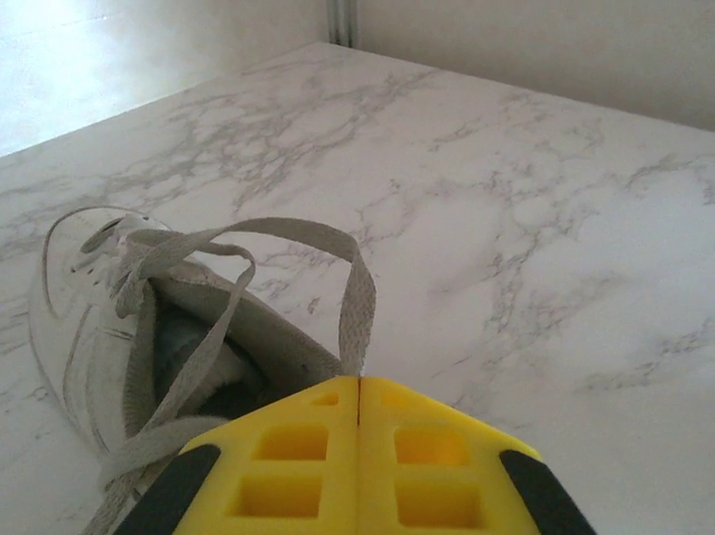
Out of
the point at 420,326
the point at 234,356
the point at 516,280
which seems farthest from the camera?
the point at 516,280

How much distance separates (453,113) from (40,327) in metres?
0.425

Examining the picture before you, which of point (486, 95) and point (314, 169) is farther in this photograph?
point (486, 95)

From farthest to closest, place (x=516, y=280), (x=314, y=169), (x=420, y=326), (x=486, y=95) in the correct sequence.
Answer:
1. (x=486, y=95)
2. (x=314, y=169)
3. (x=516, y=280)
4. (x=420, y=326)

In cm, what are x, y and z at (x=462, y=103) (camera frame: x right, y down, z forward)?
(12.1, -18.9, 50.3)

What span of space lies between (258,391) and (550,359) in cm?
16.2

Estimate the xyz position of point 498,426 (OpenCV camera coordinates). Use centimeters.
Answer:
(7.0, 7.9, 21.6)

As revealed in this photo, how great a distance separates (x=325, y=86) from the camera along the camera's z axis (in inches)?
21.81

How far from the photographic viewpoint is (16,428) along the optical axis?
0.223 metres

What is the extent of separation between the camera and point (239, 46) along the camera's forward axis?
596mm

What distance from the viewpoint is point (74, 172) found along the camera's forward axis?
1.359 ft

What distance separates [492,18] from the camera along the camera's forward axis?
22.23 inches

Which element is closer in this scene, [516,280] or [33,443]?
[33,443]

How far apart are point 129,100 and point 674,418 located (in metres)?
0.589

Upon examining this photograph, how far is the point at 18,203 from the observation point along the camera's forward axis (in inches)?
14.88

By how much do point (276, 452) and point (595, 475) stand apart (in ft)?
0.606

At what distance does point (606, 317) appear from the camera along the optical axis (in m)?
0.265

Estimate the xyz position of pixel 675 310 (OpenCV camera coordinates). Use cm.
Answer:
(19.5, 2.7, 26.8)

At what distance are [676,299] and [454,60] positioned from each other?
0.477 meters

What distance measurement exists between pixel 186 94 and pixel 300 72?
0.504ft

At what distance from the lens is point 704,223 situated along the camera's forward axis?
0.330 meters

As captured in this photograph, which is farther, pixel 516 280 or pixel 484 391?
pixel 516 280

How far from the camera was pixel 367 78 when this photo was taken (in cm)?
57.0
